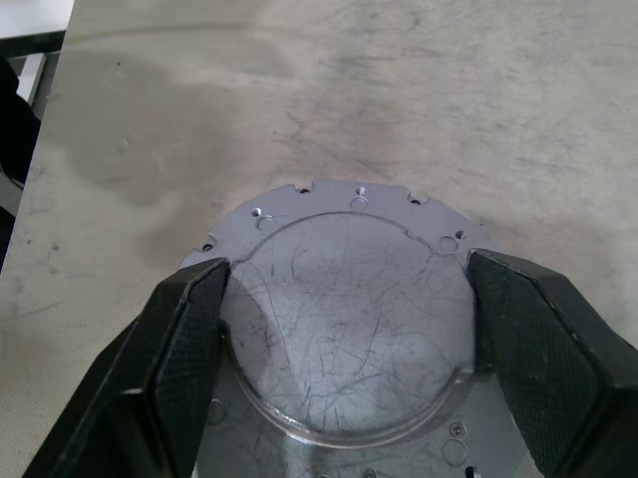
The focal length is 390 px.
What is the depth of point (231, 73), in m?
0.198
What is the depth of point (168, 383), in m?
0.063
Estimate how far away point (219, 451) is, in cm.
8.1
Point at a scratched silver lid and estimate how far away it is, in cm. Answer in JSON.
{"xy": [349, 306], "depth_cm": 9.2}
